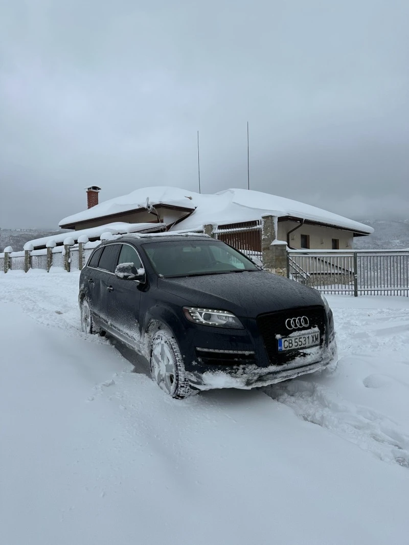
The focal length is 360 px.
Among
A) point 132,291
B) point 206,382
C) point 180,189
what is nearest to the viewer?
point 206,382

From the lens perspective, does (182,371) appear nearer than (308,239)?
Yes

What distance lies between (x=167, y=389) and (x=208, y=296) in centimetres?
99

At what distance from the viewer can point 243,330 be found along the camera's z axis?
10.3 feet

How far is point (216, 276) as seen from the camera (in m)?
4.00

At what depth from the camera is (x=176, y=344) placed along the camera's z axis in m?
3.36

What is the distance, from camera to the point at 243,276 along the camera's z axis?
4102 millimetres

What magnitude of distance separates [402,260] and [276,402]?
976cm

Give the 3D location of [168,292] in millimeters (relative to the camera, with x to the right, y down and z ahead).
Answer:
(-356, 197, 3652)

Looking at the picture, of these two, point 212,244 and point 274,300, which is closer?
point 274,300

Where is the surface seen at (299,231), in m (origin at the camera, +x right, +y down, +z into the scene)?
(5.70, -2.43, 21.77)

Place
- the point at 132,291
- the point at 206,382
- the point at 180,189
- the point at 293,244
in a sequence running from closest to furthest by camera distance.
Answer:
the point at 206,382, the point at 132,291, the point at 293,244, the point at 180,189

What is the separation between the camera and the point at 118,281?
480cm

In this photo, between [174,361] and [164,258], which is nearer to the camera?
[174,361]

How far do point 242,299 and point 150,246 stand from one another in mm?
1777

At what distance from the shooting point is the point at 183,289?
357 centimetres

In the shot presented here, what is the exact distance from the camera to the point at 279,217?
61.9 feet

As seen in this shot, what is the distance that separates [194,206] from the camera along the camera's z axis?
24.7 m

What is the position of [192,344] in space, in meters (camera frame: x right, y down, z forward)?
(-0.10, 0.63, 3.21)

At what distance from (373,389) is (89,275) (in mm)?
4448

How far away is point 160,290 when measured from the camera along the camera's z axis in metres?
3.79

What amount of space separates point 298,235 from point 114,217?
44.0 feet

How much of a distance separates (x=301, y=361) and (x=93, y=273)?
3.77 m
